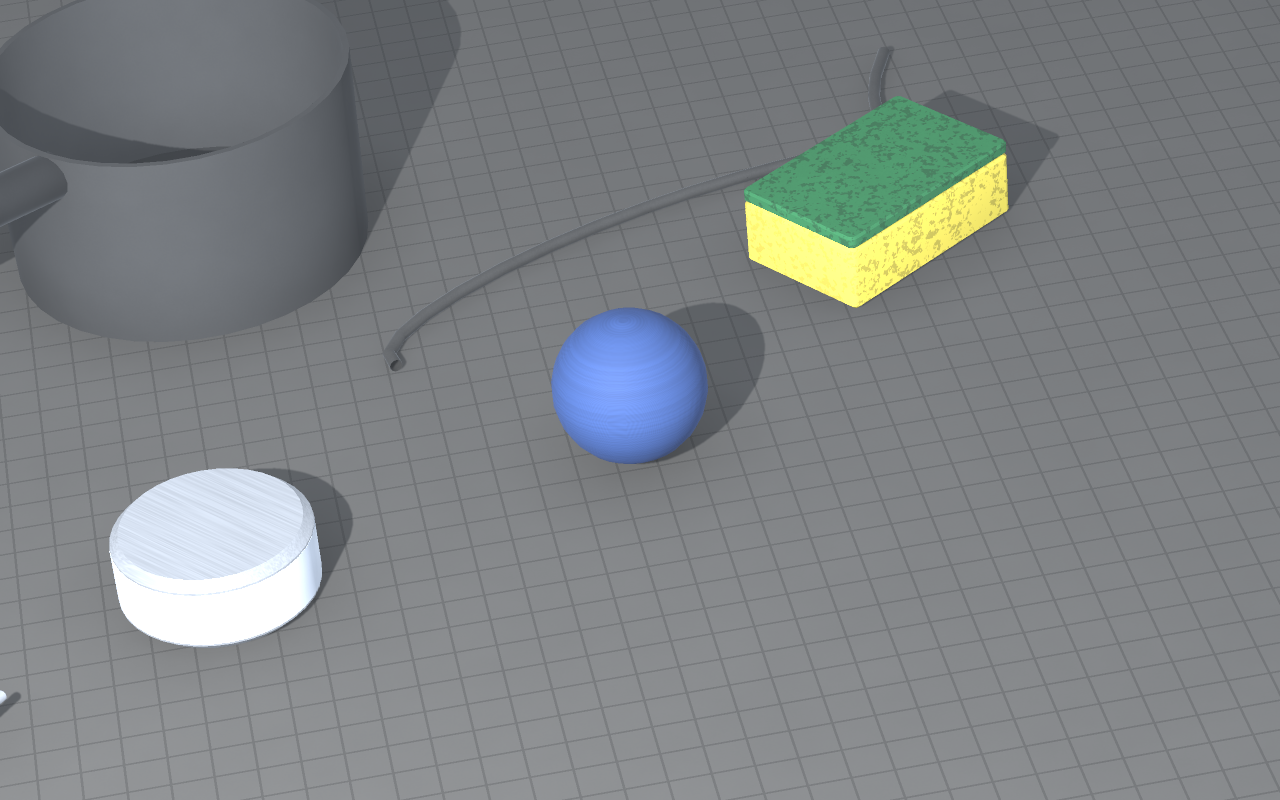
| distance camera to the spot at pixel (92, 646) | 1.7 m |
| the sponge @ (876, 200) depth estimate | 1.9 m |
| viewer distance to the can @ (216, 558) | 1.7 m |
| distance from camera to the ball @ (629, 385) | 1.8 m |
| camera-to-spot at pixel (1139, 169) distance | 2.0 m |
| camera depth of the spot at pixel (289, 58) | 2.0 m |
